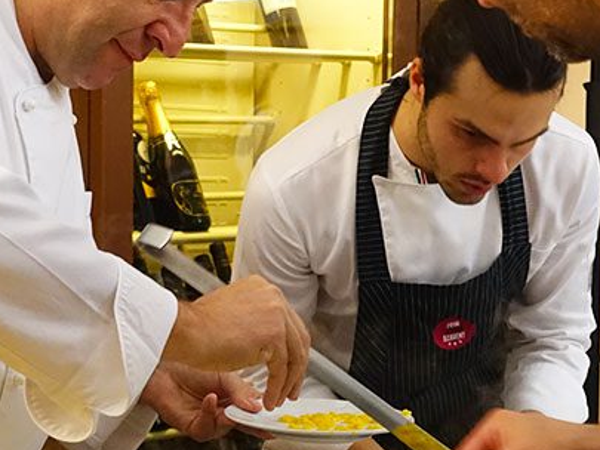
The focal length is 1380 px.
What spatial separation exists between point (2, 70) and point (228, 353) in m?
0.51

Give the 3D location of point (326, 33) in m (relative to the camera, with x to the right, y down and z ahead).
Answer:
(0.06, -0.46, 3.41)

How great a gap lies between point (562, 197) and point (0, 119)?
1.15 metres

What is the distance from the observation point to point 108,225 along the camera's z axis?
2.74m

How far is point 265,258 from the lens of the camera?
2387 mm

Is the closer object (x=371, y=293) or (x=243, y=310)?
(x=243, y=310)

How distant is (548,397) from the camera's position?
235 centimetres

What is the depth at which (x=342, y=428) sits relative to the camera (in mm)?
2041

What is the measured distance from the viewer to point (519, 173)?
2.47 m

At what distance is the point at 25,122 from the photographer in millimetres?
1763

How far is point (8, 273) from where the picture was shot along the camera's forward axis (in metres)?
1.32

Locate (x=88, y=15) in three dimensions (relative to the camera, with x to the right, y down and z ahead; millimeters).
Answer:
(-271, -268, 1763)

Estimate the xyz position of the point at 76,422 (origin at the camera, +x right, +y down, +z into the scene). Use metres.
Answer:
(-0.24, 0.21, 1.48)

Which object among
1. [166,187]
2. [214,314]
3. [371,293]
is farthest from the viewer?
[166,187]

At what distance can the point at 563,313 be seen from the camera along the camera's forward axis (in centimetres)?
253

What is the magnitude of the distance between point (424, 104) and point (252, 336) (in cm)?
94

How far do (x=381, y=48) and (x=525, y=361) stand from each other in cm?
110

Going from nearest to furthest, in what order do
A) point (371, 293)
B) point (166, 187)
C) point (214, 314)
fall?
1. point (214, 314)
2. point (371, 293)
3. point (166, 187)

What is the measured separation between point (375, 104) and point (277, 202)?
26 centimetres

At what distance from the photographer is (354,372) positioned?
8.00ft

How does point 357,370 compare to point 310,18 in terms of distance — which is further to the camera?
point 310,18

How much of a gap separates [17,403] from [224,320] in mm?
342
